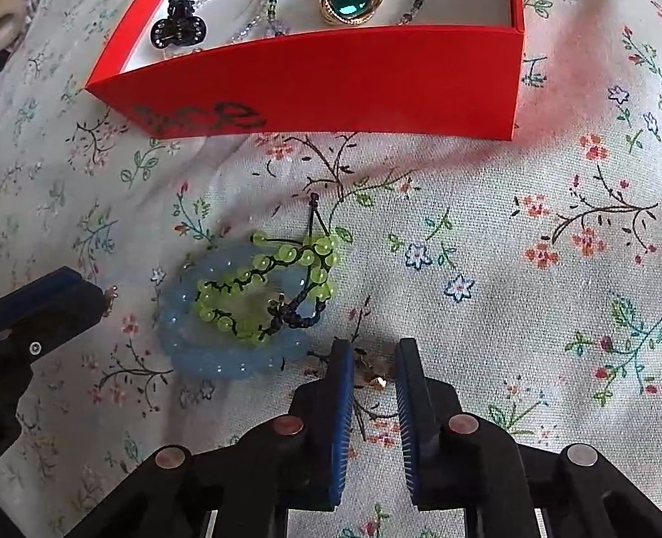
**The spot at <386, 307> is how far from the camera? [cm]**
13.0

**Estimate how far the spot at <543, 82> lies from the spot at <212, 354> in the physical scene. [cm]**
17.0

**From where the camera stands, is the spot at <543, 82> or the spot at <561, 469> closer?**
spot at <561, 469>

**Answer this for the image: the spot at <220, 123> closer to the camera than the spot at <372, 224>?**
no

**What's the camera's distance to the spot at <212, 354>? [cm]**
14.1

**How far is it from the spot at <372, 224> over to the spot at <386, 307>? [cm]**
2.9

